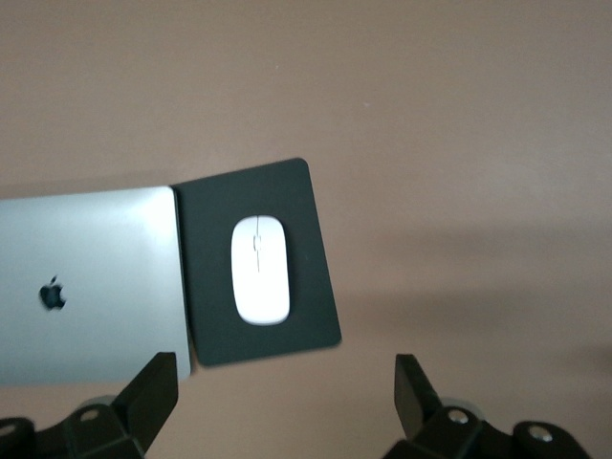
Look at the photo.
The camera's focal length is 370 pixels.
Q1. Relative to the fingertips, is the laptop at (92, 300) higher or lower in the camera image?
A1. The laptop at (92, 300) is higher in the camera image.

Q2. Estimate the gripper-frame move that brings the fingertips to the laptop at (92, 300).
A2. The fingertips will meet the laptop at (92, 300) after a gripper-frame move of 22.8 cm to the left, 3.2 cm down and 23.7 cm forward.

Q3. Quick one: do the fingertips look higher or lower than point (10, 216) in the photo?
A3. The fingertips are lower in the photo.

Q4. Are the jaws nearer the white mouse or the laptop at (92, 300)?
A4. Measured against the white mouse and the laptop at (92, 300), the gripper tips sit closer to the white mouse.

